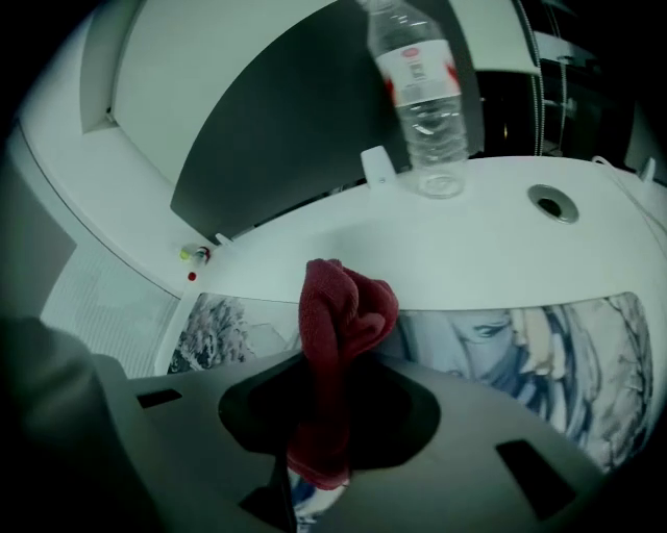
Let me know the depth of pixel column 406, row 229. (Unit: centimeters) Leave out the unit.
15.3
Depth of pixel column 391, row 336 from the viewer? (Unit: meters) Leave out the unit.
0.106
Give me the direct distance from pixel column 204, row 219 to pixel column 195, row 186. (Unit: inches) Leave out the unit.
5.3
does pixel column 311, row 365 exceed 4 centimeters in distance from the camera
Yes.
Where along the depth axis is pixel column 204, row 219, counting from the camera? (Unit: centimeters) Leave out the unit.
40.3
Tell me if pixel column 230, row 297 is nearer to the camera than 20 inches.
Yes.
